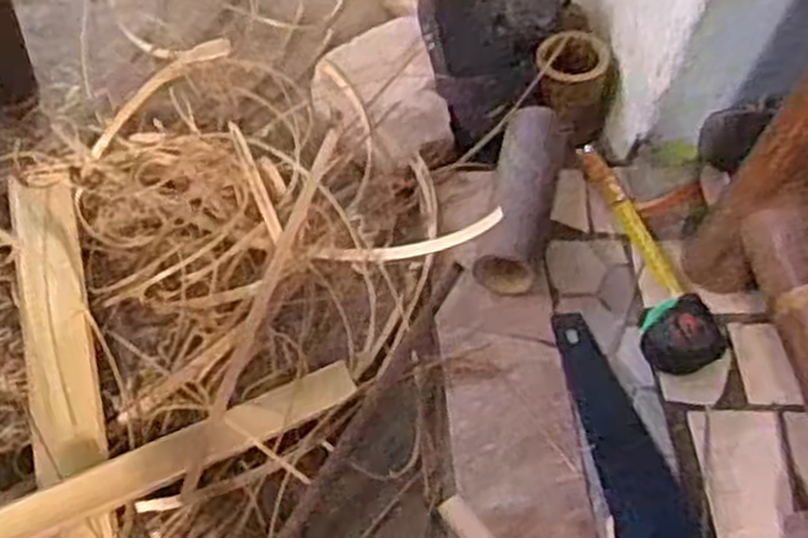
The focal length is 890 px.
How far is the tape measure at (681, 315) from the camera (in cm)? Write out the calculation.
Opposite edges: (577, 150), (723, 356)
Real span ≈ 28.5 cm
Span in pixels = sqrt((723 - 577)^2 + (356 - 150)^2) = 252 px
Distance from the camera = focal length * real span / span in pixels = 890 * 28.5 / 252 = 100.7 cm
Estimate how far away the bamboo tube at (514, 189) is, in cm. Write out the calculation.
Opposite edges: (546, 107), (500, 295)
Real span ≈ 22.0 cm
Span in pixels = sqrt((546 - 500)^2 + (295 - 107)^2) = 194 px
Distance from the camera = focal length * real span / span in pixels = 890 * 22.0 / 194 = 100.9 cm
